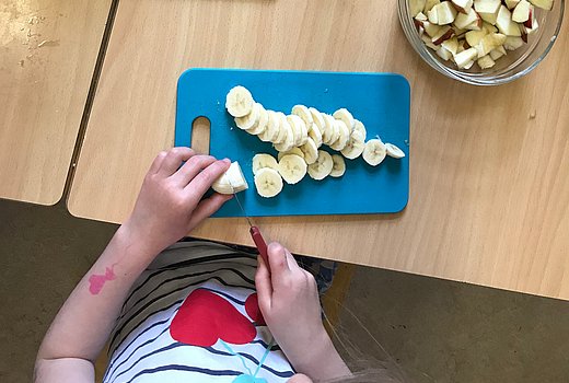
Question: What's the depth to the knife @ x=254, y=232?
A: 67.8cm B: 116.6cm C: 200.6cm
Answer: B

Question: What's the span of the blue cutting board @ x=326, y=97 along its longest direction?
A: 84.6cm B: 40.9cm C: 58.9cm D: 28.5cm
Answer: D

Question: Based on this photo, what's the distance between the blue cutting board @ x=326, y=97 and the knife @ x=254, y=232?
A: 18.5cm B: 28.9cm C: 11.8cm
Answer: A

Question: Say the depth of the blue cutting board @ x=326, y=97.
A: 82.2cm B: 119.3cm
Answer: B

